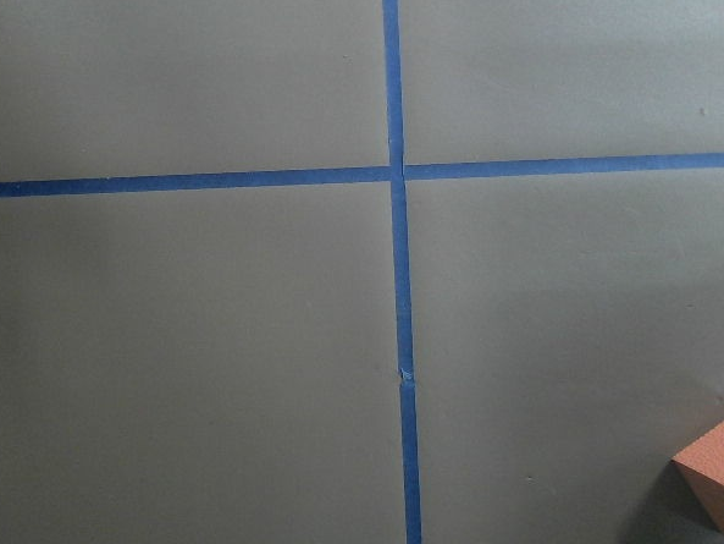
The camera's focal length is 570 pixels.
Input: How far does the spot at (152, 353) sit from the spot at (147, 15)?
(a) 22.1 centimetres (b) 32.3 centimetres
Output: a
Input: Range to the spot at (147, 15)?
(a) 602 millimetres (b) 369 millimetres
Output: b
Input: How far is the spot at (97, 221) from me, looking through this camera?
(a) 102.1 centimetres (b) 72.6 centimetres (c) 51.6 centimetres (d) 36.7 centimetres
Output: d
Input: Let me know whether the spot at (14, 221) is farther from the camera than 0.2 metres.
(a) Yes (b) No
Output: a
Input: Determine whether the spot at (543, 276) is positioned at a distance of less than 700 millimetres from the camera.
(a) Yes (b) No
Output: a
